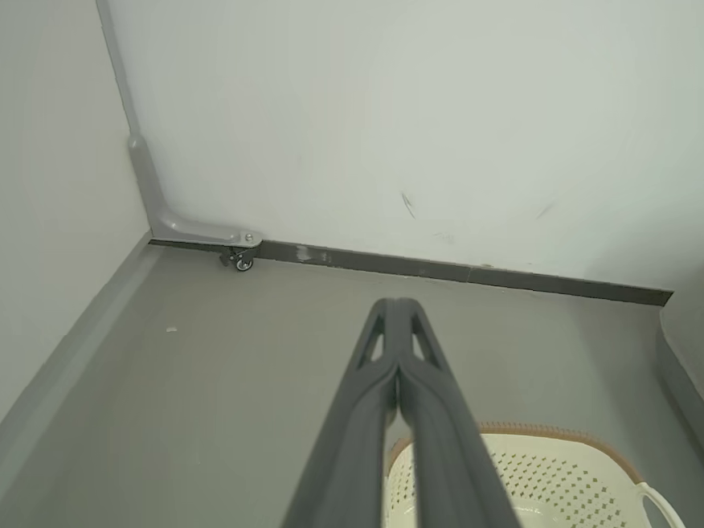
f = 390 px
Checking the point at column 241, row 314 against the cream basket at column 562, row 435, the one with less depth is the cream basket at column 562, row 435.
Checking the point at column 10, row 108 against the point at column 149, row 52, the one with less depth is the point at column 10, row 108.
From the viewpoint of this photo, the point at column 90, row 308 is 660 millimeters away.
Straight-line distance, the point at column 10, row 108 to the cream basket at column 562, row 435: 752 millimeters.
The distance between the lens and the point at column 164, row 409 is 591 millimeters.
The point at column 632, row 386 lies at roughly 647 millimeters from the camera.
The estimated depth of the point at column 591, row 378 from the camera is 659 millimeters.
